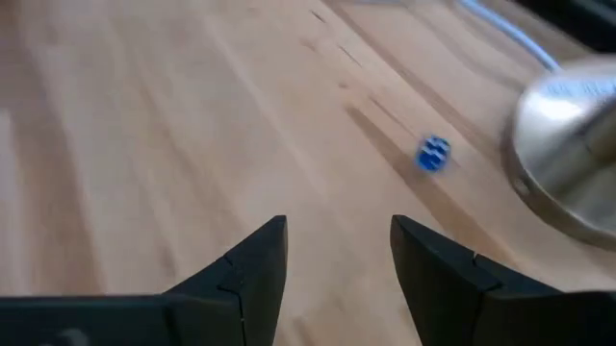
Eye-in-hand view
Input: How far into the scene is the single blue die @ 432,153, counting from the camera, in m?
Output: 0.18 meters
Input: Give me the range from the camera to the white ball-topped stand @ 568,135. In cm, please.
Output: 16 centimeters
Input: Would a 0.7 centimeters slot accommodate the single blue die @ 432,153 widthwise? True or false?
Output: False
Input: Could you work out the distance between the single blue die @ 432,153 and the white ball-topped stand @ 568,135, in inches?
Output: 3 inches
